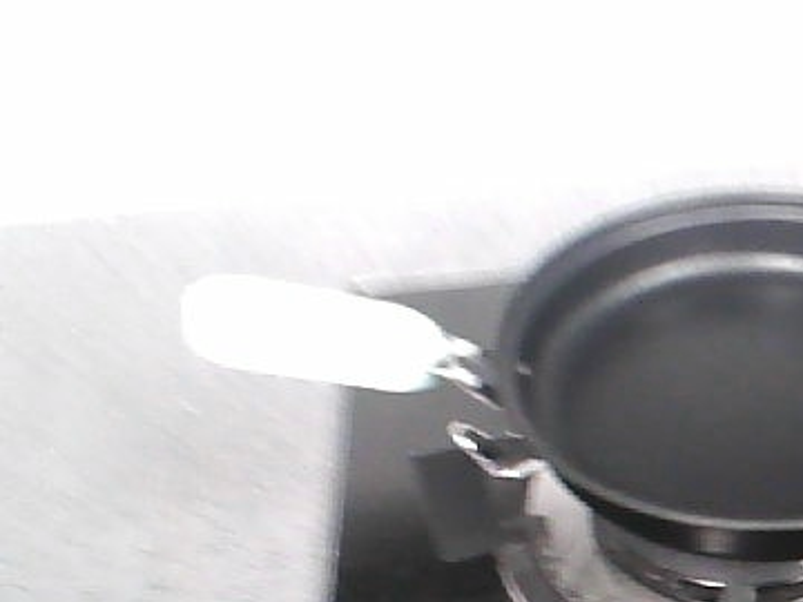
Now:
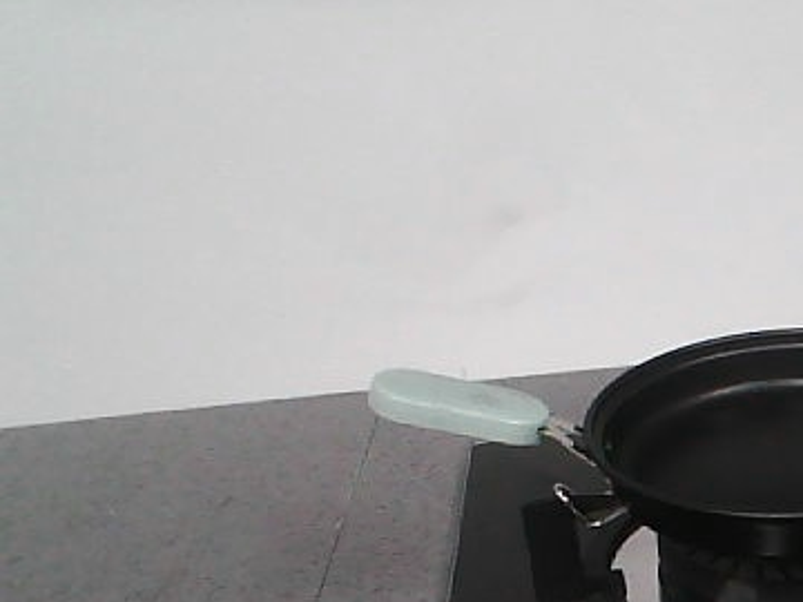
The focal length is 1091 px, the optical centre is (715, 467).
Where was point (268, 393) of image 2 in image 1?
[97, 198]
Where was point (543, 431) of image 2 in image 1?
[435, 370]
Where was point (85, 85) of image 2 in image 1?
out of view
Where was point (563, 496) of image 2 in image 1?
[468, 443]
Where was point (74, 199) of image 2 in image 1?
out of view
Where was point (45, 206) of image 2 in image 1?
out of view
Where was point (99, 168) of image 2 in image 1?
out of view
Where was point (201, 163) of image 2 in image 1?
out of view
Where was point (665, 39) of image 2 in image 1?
out of view
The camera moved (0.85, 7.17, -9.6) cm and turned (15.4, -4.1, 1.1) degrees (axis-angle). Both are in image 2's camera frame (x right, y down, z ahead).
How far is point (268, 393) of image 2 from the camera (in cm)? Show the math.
Same point in image 1: (97, 198)
Lens distortion: small
Without the rotation = (97, 198) rotated by (-15.4, 4.1, -1.1) degrees = (209, 511)
Parallax in y = 511 - 393 = 118 px
Pixels from centre = 511 - 467 = 44 px
Depth = (focal length * move down - pixels from centre * move ahead) / parallax = (1091 * 7.17 - 44 * (-9.6)) / 118 = (7822.47 - (-422.4)) / 118 = 8244.87 / 118 = 69.9 cm
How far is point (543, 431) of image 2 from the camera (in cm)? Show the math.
Same point in image 1: (435, 370)
Lens distortion: small
Without the rotation = (435, 370) rotated by (-15.4, 4.1, -1.1) degrees = (515, 670)
Parallax in y = 670 - 431 = 239 px
Pixels from centre = 670 - 467 = 203 px
Depth = (focal length * move down - pixels from centre * move ahead) / parallax = (1091 * 7.17 - 203 * (-9.6)) / 239 = (7822.47 - (-1948.8)) / 239 = 9771.27 / 239 = 40.9 cm
